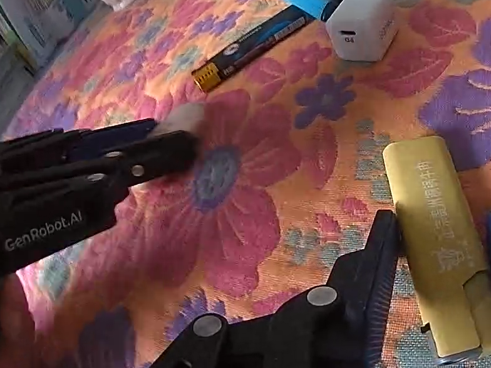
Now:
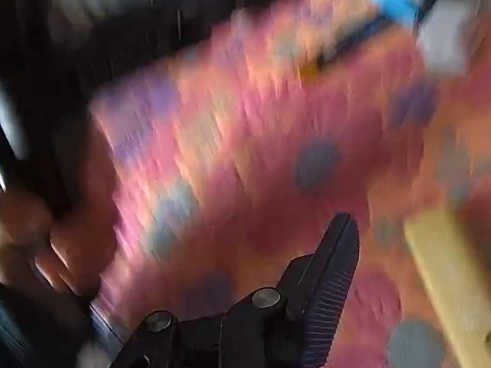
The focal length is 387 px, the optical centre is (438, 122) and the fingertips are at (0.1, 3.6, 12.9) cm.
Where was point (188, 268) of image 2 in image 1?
[80, 301]
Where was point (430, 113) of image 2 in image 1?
[343, 107]
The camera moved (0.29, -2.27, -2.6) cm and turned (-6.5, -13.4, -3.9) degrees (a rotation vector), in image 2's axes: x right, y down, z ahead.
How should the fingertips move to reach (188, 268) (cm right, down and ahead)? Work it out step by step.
In image 1: (80, 301)
Lens distortion: too large to triangulate
Depth by eye ~ 17.6 cm
Right of the camera ~ -14.4 cm
Down from the camera ~ 8.3 cm
Offset = (right, down, depth) - fingertips = (-14.4, 8.3, 17.6) - (0.1, 3.6, 12.9) = (-14.5, 4.7, 4.7) cm
Would the fingertips close on that exact spot? no
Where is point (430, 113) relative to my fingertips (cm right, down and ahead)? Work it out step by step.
In image 1: (343, 107)
Lens distortion: small
Corrected for the turn = (343, 107) rotated by (6.5, 13.4, 3.9) degrees = (438, 60)
Shift in y = 60 - 113 = -53 px
Pixels from centre = 60 - 122 = -62 px
Depth = (focal length * move down - pixels from centre * move ahead) / shift = (387 * (-2.27) - (-62) * (-2.6)) / (-53) = (-878.49 - 161.2) / (-53) = -1039.69 / (-53) = 19.6 cm
Right of the camera = (x - centre x) * depth / focal length = (430 - 438) * 19.6 / 387 = -0.4 cm
Down from the camera = (y - centre y) * depth / focal length = (113 - 122) * 19.6 / 387 = -0.5 cm
Offset = (right, down, depth) - fingertips = (-0.4, -0.5, 19.6) - (0.1, 3.6, 12.9) = (-0.5, -4.1, 6.7) cm
Would the fingertips close on that exact spot? no
